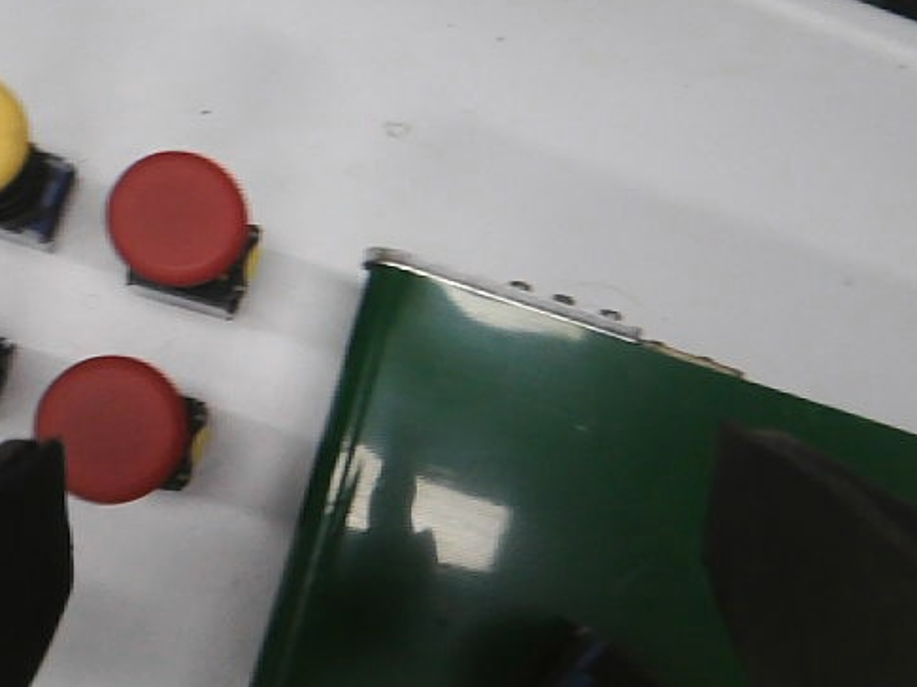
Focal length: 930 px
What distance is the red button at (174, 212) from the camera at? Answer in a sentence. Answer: The depth of the red button at (174, 212) is 0.254 m.
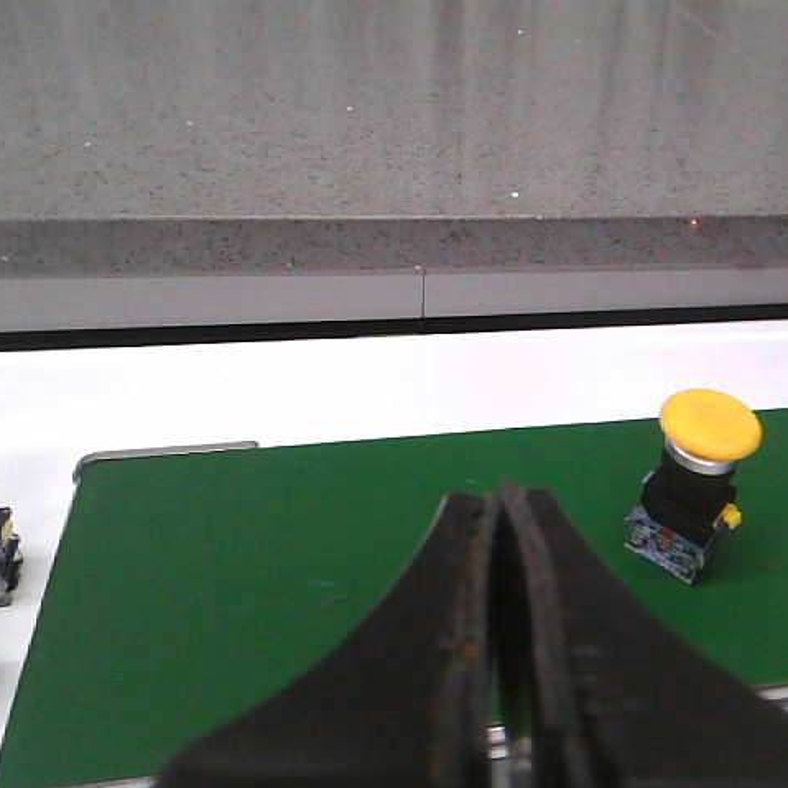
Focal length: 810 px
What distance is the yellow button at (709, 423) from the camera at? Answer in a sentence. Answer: The depth of the yellow button at (709, 423) is 0.317 m.
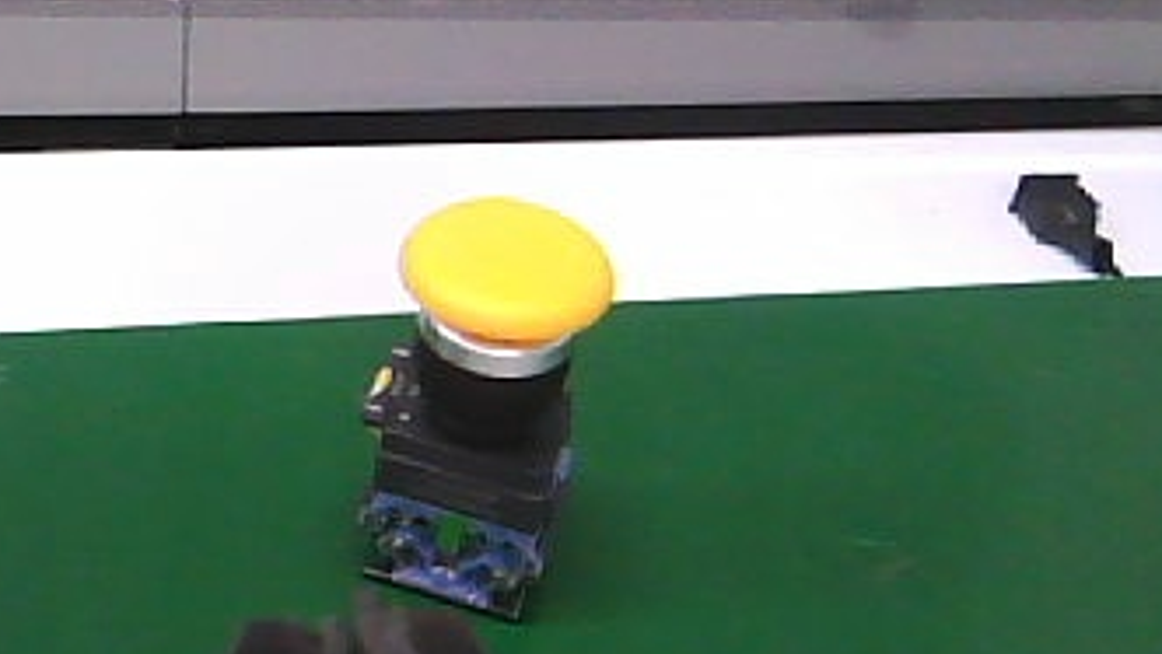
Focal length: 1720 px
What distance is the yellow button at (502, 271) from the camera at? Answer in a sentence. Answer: The depth of the yellow button at (502, 271) is 0.311 m.
